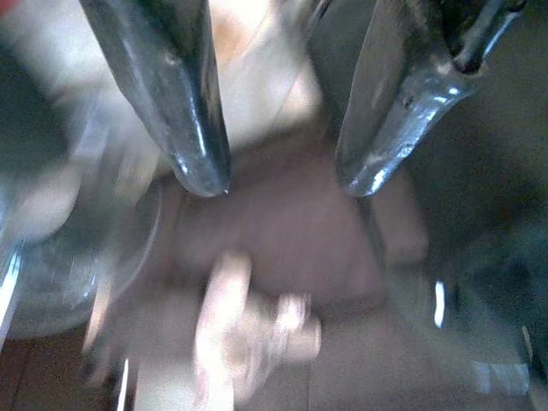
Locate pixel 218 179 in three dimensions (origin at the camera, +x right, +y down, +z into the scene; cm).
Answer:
(-1.4, -0.7, 8.7)

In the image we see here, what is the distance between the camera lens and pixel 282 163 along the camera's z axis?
863mm

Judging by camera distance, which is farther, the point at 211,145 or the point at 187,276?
the point at 187,276

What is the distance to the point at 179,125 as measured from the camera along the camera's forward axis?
0.212 ft

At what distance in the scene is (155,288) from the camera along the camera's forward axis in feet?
2.919

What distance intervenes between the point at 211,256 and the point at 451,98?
2.779 feet

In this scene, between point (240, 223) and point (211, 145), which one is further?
point (240, 223)

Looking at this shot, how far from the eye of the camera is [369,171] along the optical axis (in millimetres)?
83

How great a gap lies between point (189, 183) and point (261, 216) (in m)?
0.766

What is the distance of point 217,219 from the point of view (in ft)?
2.907

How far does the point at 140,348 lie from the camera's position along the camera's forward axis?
853 millimetres

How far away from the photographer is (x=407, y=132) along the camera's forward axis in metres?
0.068

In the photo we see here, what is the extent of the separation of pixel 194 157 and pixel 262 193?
2.597ft

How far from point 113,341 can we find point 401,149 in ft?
3.227

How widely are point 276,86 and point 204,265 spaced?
0.487 metres

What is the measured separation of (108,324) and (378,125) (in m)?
0.999

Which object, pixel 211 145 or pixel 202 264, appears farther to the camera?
pixel 202 264

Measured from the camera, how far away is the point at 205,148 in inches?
2.88

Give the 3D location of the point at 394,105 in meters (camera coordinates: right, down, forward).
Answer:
(0.023, -0.020, 0.067)

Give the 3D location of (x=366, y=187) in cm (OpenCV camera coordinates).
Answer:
(2.5, -0.6, 9.1)

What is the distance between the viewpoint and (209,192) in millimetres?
95
